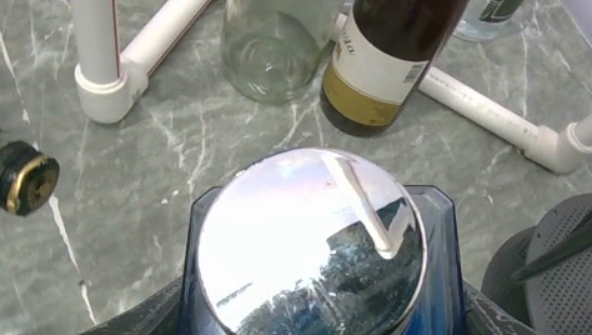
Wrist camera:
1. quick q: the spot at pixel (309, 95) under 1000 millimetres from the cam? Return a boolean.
True
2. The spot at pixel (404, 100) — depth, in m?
0.431 metres
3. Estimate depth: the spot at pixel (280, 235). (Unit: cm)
9.7 centimetres
